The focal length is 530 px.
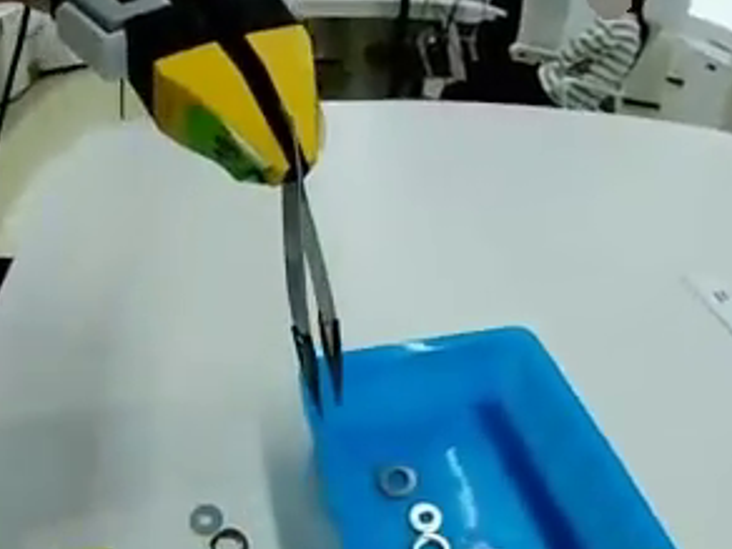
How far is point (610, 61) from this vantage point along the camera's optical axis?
1726 millimetres

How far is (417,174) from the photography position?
1.752 feet

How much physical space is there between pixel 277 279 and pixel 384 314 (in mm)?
83

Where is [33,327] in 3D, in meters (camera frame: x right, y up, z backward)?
(-0.234, -0.031, -0.320)

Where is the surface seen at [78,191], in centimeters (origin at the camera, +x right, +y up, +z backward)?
(-29.2, 9.0, -48.1)

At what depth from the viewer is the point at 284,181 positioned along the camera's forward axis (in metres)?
0.146

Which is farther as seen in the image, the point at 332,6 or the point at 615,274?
the point at 332,6

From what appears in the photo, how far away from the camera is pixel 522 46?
7.190 feet

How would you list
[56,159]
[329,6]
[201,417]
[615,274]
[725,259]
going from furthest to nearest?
1. [56,159]
2. [329,6]
3. [725,259]
4. [615,274]
5. [201,417]

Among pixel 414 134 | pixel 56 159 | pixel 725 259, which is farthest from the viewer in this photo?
pixel 56 159

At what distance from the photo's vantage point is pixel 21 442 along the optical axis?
0.243 metres

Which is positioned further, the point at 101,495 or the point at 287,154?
the point at 101,495

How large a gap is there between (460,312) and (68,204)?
0.380 m

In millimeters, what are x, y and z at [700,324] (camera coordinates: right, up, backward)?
(271, -35, -367)

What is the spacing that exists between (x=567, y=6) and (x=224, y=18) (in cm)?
459.1

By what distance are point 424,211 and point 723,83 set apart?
289.4 centimetres

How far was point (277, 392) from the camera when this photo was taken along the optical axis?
0.954 feet

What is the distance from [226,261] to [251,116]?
0.871 ft

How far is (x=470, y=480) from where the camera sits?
24.7 cm

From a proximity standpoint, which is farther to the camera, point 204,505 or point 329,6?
point 329,6

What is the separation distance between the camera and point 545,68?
1.921 metres

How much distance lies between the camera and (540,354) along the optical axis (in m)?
0.254

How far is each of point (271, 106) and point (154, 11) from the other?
0.051 m
